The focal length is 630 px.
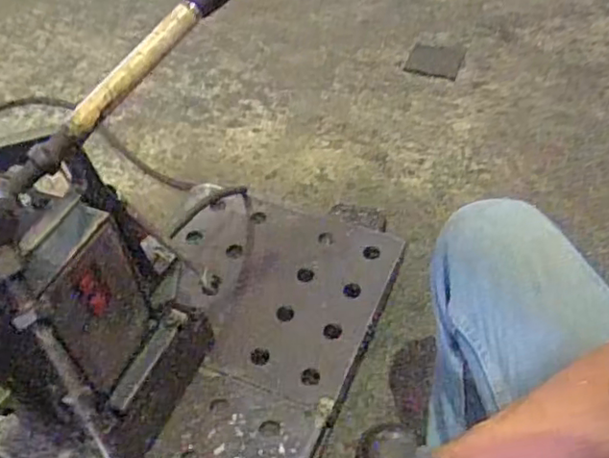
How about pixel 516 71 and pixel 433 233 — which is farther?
pixel 516 71

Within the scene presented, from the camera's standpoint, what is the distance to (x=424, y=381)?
2.883ft

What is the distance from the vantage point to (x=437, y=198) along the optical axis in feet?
3.494

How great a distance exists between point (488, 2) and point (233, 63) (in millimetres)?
561

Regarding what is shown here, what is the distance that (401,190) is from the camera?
1.077 metres

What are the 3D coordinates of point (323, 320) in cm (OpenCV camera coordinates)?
(2.6, 12.6, 85.8)

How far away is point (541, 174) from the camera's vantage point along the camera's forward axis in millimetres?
1094

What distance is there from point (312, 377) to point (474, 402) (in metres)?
0.276

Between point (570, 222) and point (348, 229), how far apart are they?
38.0 cm

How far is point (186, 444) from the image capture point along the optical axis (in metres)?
0.754

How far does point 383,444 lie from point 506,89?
745 mm

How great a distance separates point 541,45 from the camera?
1.263 m

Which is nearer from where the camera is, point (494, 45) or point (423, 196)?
point (423, 196)

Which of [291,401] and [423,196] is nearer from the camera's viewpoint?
[291,401]

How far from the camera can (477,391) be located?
1.855 feet

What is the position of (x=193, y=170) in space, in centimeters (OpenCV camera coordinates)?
(-20.8, -10.9, 117.2)

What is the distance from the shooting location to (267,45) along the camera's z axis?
1348mm

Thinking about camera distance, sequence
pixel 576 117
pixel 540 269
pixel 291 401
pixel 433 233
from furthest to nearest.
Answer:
pixel 576 117
pixel 433 233
pixel 291 401
pixel 540 269

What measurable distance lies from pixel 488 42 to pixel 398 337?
70.5cm

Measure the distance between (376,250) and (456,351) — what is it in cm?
34.4

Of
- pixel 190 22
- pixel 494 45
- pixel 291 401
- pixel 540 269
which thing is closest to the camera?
pixel 190 22

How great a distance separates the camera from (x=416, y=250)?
1.019 m

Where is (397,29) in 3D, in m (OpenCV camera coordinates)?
(0.193, -0.416, 1.306)
